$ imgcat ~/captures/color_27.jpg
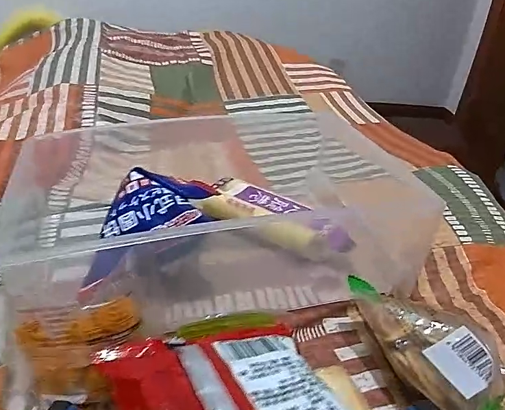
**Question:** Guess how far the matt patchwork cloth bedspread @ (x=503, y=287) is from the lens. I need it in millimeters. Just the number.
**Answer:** 298

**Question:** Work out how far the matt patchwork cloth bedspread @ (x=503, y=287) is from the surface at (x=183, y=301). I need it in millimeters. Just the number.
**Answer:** 258

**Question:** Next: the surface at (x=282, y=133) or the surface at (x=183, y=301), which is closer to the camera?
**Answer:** surface at (x=183, y=301)

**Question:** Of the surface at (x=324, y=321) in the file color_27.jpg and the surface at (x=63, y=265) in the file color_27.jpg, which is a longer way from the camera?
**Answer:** surface at (x=324, y=321) in the file color_27.jpg

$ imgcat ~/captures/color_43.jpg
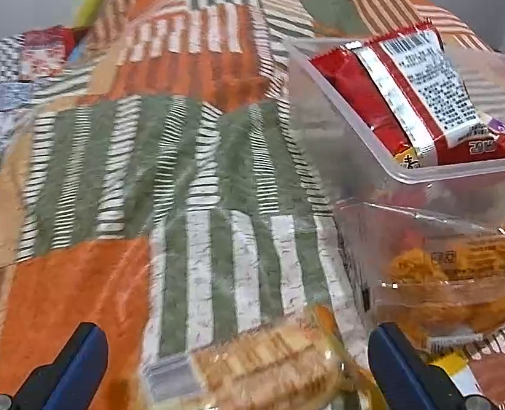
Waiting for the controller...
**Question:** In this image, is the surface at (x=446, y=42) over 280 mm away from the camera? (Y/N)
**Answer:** Y

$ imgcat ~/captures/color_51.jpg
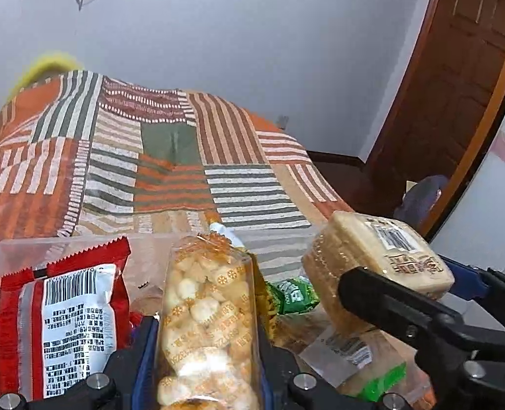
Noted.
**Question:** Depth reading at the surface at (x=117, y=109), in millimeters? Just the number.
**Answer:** 489

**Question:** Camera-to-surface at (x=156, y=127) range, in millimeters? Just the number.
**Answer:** 518

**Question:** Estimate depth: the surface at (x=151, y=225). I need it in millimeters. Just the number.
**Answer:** 366

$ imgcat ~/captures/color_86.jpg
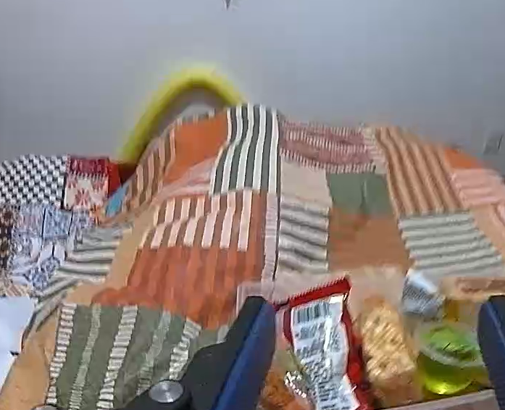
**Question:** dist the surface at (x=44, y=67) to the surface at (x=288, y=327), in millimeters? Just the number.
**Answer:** 1511

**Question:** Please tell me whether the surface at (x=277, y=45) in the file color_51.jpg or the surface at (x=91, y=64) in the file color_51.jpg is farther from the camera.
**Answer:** surface at (x=277, y=45) in the file color_51.jpg

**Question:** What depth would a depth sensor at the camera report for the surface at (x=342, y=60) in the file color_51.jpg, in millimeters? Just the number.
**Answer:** 1681

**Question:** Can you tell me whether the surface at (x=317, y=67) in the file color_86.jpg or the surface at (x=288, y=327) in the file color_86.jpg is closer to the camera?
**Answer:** surface at (x=288, y=327) in the file color_86.jpg

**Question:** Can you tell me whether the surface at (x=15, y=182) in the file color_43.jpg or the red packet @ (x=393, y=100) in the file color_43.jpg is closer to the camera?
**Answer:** red packet @ (x=393, y=100) in the file color_43.jpg

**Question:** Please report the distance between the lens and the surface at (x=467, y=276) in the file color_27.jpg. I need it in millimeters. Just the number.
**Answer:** 302

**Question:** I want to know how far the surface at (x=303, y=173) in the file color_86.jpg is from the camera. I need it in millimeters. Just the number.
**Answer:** 710

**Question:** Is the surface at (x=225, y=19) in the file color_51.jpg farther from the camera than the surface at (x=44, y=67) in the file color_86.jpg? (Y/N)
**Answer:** N

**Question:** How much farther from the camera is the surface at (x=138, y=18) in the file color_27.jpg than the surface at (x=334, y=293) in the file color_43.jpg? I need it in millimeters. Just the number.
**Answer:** 1231

